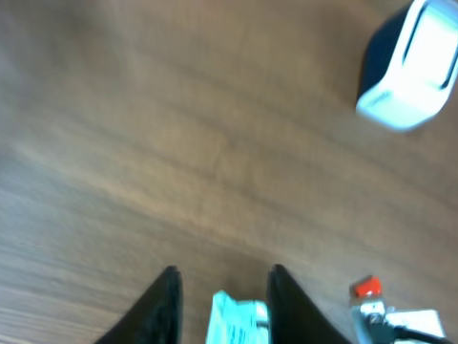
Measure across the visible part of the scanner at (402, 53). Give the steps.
Real size ≈ 11.4 cm
Opposite edges: (373, 33), (453, 88)
Size in pixels = √((453 − 373)² + (88 − 33)²) = 97 px
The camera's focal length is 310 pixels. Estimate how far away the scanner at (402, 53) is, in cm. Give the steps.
Distance = focal length × real size ÷ size in pixels = 310 × 11.4 ÷ 97 = 36.4 cm
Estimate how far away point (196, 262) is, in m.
0.279
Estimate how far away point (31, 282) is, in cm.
23.3
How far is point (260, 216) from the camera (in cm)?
31.1
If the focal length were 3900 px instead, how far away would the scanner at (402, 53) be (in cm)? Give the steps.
Distance = focal length × real size ÷ size in pixels = 3900 × 11.4 ÷ 97 = 458.4 cm
